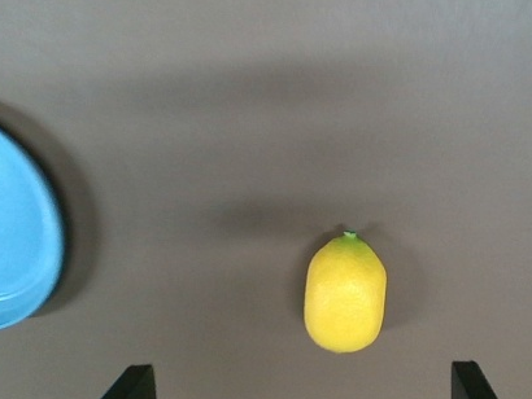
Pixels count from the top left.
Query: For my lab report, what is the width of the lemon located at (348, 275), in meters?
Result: approximately 0.054 meters
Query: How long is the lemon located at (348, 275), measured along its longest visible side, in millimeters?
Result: approximately 87 millimeters
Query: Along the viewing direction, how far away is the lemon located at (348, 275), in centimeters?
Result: approximately 34.0 centimeters
